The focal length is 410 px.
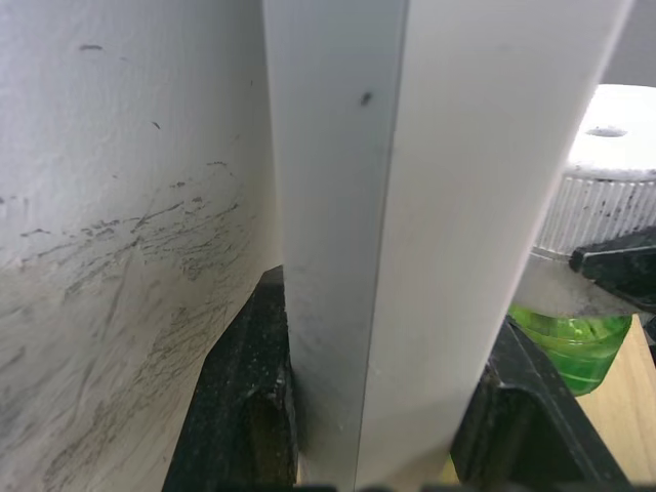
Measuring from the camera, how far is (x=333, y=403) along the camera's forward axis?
0.06 metres

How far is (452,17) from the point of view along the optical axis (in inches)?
1.34

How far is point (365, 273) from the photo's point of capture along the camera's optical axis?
0.160 feet

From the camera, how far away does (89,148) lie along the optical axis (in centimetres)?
6.5

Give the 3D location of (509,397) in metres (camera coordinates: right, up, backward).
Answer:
(0.027, -0.022, -0.059)

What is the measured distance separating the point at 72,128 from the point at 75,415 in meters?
0.05

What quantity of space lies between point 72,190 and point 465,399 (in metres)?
0.07

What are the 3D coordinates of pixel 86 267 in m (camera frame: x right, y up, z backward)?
(-0.042, -0.004, -0.071)

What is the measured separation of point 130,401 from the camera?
0.302 feet

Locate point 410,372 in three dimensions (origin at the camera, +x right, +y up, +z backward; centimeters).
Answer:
(1.1, -1.7, -5.5)

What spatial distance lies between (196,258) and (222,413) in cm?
4.9

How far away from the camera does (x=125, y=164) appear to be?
0.07 metres

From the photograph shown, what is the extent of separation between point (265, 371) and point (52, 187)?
0.141ft

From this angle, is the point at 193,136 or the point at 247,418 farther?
the point at 193,136

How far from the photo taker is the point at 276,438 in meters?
0.06

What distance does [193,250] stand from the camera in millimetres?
95

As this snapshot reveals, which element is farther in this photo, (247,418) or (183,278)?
(183,278)

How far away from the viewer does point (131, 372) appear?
89 mm

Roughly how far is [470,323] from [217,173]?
66 millimetres

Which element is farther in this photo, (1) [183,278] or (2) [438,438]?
(1) [183,278]
